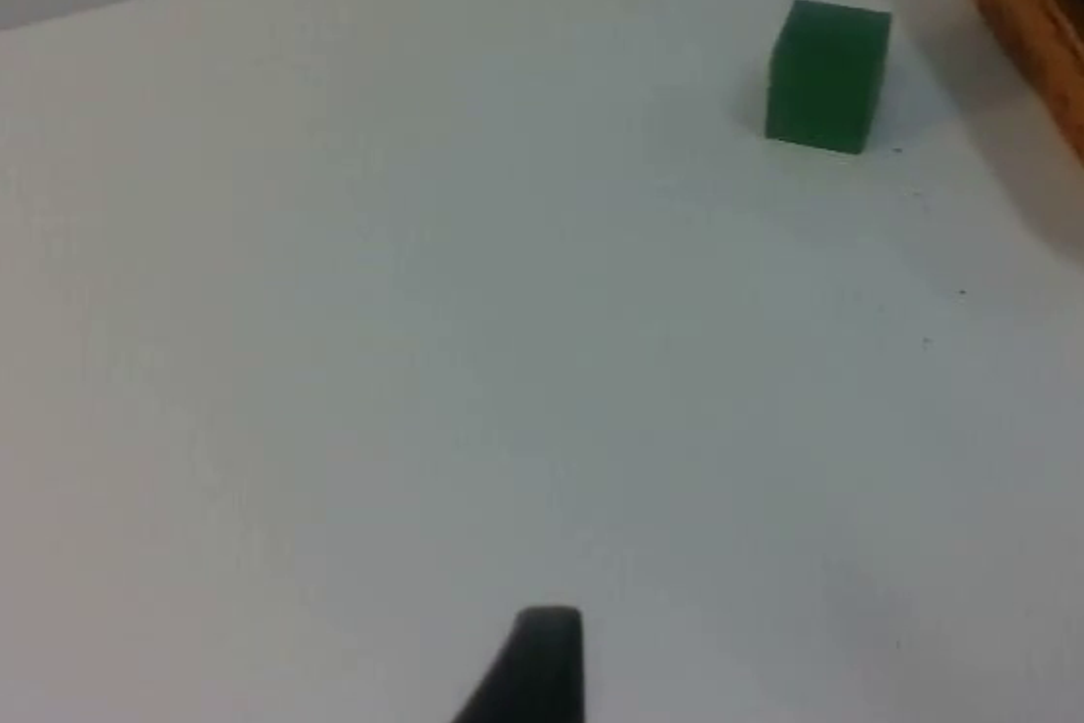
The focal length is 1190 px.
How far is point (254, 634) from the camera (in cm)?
43.4
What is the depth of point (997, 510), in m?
0.459
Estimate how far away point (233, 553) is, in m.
0.457
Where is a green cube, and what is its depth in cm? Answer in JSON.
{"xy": [825, 73], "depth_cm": 56.3}
